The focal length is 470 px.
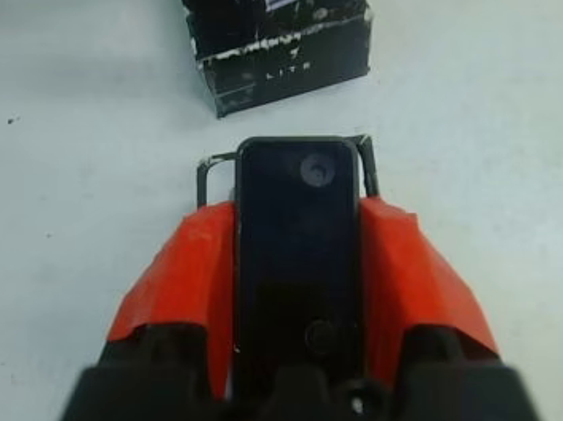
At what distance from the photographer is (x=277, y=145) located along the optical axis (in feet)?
0.394

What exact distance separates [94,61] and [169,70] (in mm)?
30

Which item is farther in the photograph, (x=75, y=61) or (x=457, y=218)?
(x=75, y=61)

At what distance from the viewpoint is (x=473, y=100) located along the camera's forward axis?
162mm

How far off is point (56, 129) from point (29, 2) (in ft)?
0.217

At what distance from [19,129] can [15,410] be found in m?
0.097

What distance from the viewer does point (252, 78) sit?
0.157 meters

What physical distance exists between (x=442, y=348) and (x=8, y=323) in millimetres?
130

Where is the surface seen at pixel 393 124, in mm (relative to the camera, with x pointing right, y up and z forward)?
(37, 28, 161)

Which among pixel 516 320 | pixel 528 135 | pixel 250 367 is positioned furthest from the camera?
pixel 528 135

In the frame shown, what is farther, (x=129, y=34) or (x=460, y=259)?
(x=129, y=34)

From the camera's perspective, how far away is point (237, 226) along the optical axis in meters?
0.115

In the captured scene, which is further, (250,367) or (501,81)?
(501,81)

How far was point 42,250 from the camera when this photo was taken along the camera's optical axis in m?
0.152

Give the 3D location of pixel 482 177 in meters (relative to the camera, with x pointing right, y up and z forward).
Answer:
(0.063, 0.010, 0.149)

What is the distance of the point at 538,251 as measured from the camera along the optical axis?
0.451ft

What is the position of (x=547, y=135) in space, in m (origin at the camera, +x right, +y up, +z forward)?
(0.086, 0.024, 0.154)

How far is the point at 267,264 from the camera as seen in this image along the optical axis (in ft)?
0.368

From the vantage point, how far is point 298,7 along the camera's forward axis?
0.501ft

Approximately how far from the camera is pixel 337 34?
0.152m

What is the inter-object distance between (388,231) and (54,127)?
131 mm

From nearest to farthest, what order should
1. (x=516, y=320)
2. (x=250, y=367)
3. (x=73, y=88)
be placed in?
(x=250, y=367), (x=516, y=320), (x=73, y=88)
